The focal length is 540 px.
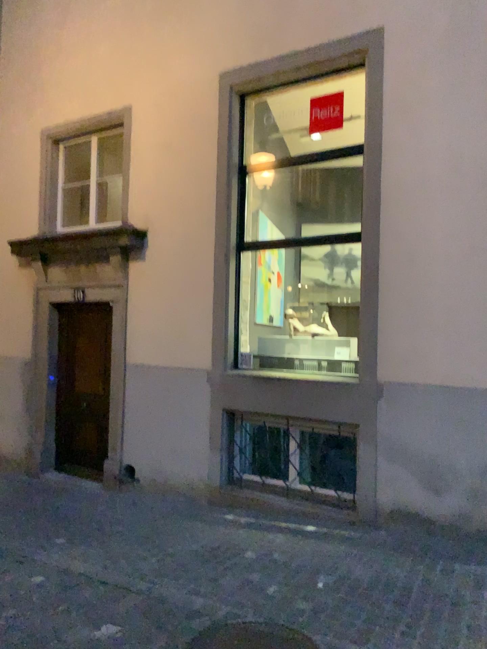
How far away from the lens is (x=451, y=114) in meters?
4.45

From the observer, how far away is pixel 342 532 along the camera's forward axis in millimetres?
4395

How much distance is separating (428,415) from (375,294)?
1.14m

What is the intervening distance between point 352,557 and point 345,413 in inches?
53.7

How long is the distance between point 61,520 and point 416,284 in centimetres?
382

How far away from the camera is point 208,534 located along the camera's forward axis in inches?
174

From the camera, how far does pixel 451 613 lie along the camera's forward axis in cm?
308

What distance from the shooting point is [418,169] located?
4.63 m

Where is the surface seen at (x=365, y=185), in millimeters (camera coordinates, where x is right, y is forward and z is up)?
(1104, 4844, 1191)

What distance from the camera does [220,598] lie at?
3.36m

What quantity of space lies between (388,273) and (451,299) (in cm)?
59

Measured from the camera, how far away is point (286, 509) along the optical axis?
4992 mm

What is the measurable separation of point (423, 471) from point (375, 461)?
42 centimetres

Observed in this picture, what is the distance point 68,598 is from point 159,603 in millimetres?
608

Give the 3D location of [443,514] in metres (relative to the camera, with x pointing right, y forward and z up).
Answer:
(1.65, 4.41, -1.61)

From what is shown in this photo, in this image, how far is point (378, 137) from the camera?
15.6 ft

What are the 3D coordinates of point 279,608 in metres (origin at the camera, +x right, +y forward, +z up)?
(0.22, 3.21, -1.74)

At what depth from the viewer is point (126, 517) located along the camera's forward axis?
4.95 m
